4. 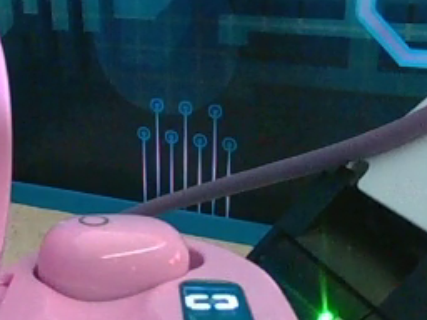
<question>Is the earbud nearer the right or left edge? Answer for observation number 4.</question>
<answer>left</answer>
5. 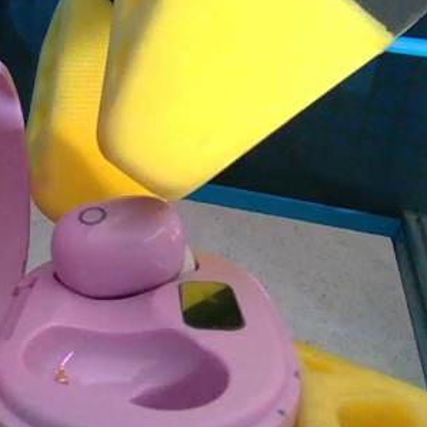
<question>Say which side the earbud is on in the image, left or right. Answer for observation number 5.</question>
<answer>left</answer>
